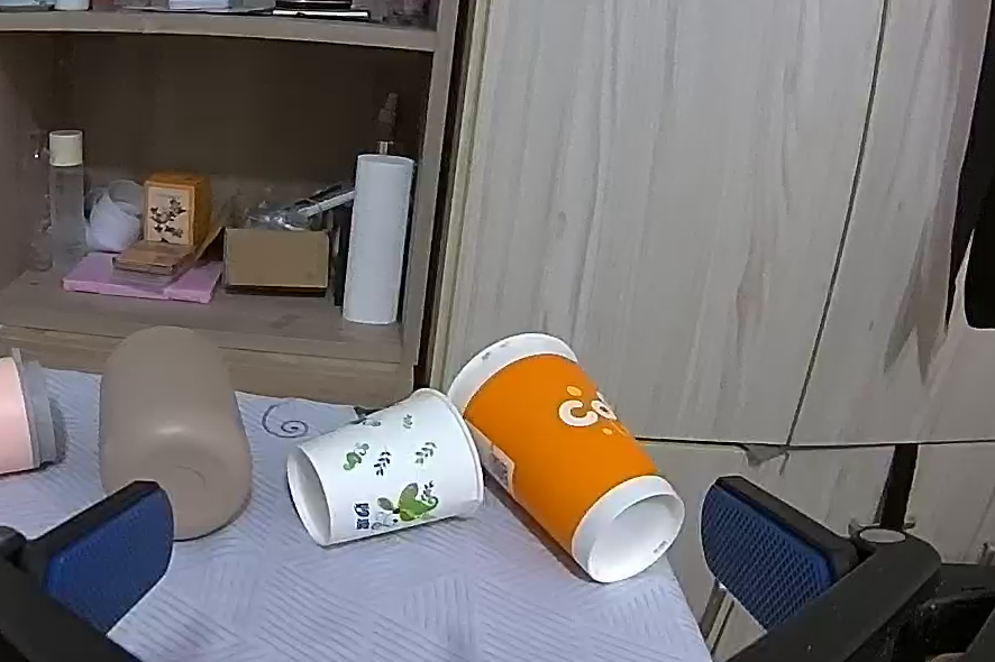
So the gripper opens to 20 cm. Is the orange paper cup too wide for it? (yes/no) No
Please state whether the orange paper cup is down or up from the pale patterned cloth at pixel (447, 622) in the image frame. Up
